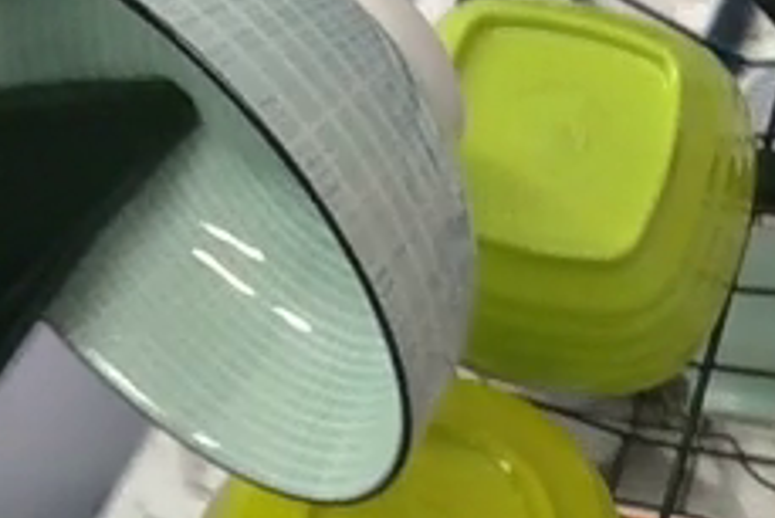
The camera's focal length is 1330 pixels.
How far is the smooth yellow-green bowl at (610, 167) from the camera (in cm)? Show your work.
Actual size ≈ 9.5 cm
Edges: (590, 7), (622, 391)
Apparent size = √((622 - 590)² + (391 - 7)²) = 385 px
Distance from the camera = focal length × actual size / apparent size = 1330 × 9.5 / 385 = 32.8 cm
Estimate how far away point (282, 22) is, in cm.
17.9
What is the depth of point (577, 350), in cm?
32.8
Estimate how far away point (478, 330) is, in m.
0.33
